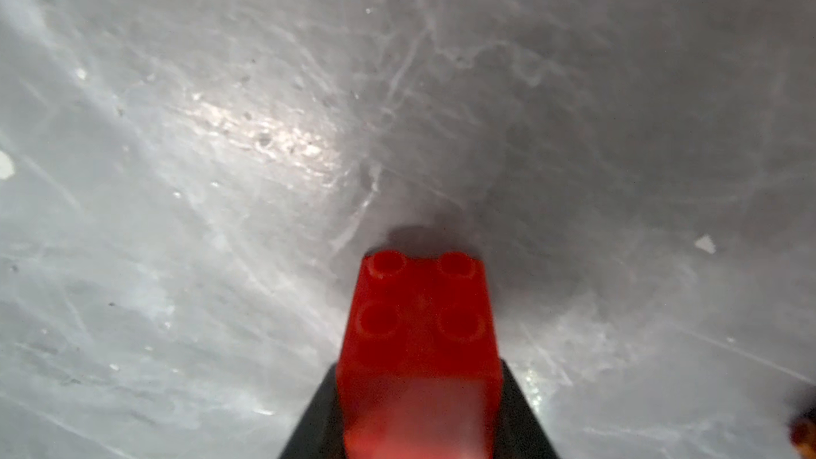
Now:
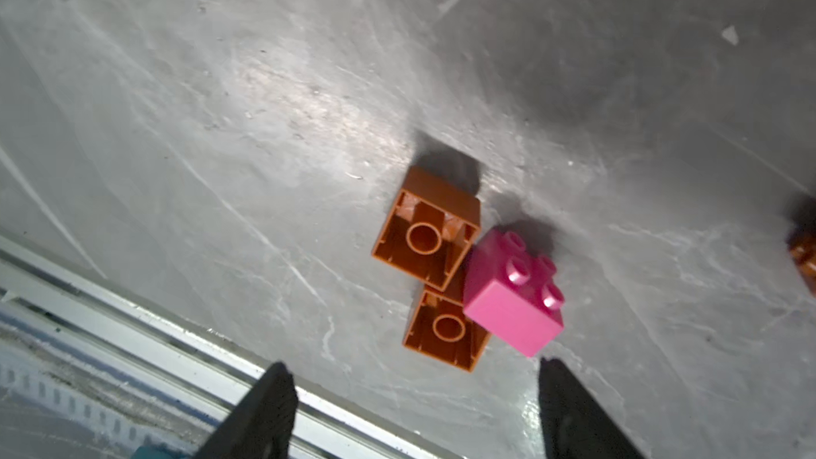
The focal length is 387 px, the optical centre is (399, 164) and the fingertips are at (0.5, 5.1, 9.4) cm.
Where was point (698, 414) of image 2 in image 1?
out of view
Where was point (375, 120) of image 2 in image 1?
[278, 360]
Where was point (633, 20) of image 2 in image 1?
[584, 238]
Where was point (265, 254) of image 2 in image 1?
out of view
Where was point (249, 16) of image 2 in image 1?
[81, 270]
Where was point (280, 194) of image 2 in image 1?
[179, 435]
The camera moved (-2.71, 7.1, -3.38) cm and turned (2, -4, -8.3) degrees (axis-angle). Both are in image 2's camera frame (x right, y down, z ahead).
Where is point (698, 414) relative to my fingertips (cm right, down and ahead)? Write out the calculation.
Match in image 1: out of view, so can't triangulate
Estimated depth ~ 17.9 cm
Right of the camera ~ 13.8 cm
Down from the camera ~ 10.8 cm
Offset = (right, down, depth) - fingertips = (13.8, 10.8, 17.9) - (0.5, 5.1, 9.4) = (13.3, 5.7, 8.5) cm
Between the fingers? no
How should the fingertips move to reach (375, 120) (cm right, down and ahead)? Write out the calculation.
Match in image 1: (278, 360)
Lens distortion: small
Corrected for the turn = (278, 360) rotated by (-2, 4, 8.3) degrees = (278, 355)
Parallax in y = 355 - 120 = 235 px
Pixels from centre = 355 - 164 = 191 px
Depth = (focal length * move down - pixels from centre * move ahead) / parallax = (387 * 7.1 - 191 * (-3.38)) / 235 = (2747.7 - (-645.58)) / 235 = 3393.28 / 235 = 14.4 cm
Right of the camera = (x - centre x) * depth / focal length = (375 - 399) * 14.4 / 387 = -0.9 cm
Down from the camera = (y - centre y) * depth / focal length = (120 - 164) * 14.4 / 387 = -1.6 cm
Offset = (right, down, depth) - fingertips = (-0.9, -1.6, 14.4) - (0.5, 5.1, 9.4) = (-1.4, -6.7, 5.0) cm
Between the fingers? no
